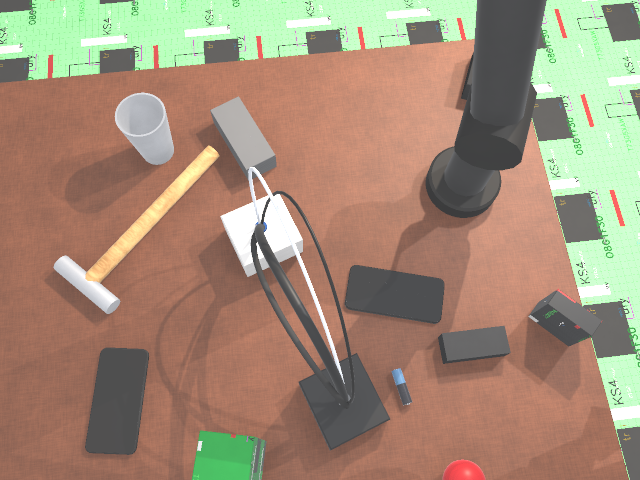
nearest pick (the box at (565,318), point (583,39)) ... box at (565,318)
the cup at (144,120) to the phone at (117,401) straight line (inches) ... 16.9
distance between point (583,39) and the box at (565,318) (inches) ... 59.4
